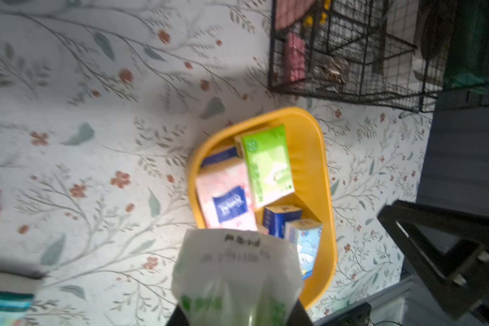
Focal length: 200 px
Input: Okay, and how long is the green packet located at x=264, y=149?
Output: 7.1 centimetres
